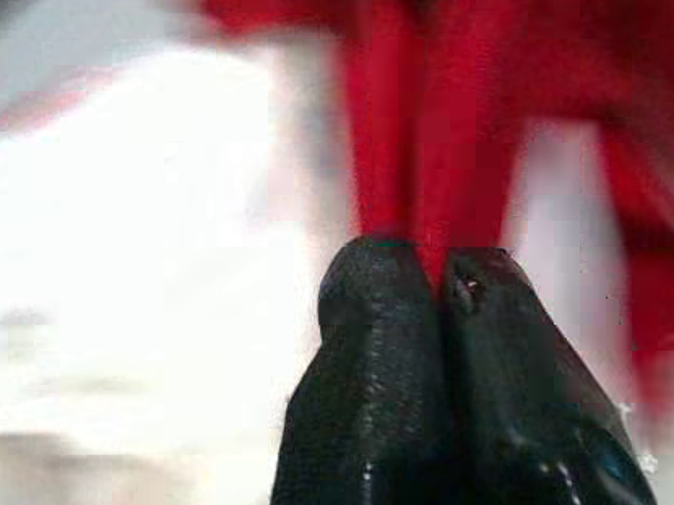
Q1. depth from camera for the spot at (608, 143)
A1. Looks like 18.7 cm.

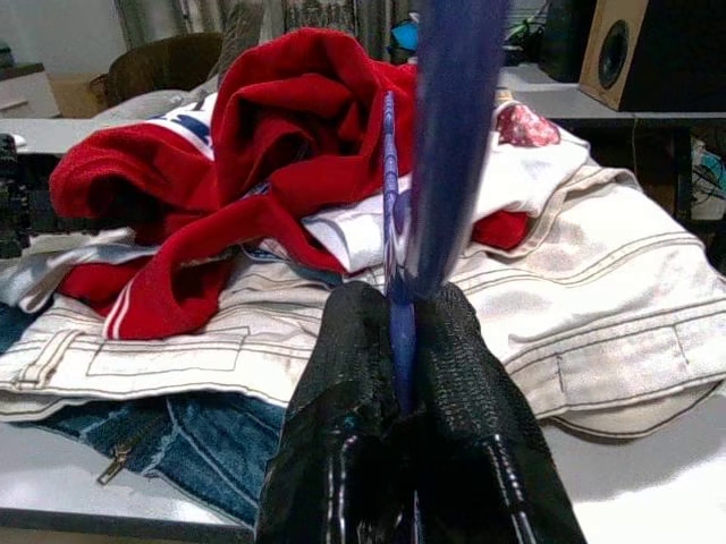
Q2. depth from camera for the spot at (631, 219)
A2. Looks like 25.3 cm.

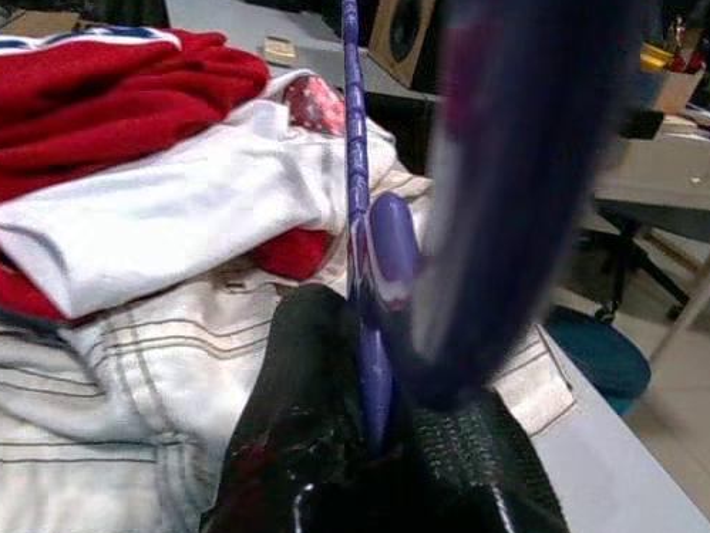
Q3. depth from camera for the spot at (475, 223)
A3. Looks like 6.3 cm.

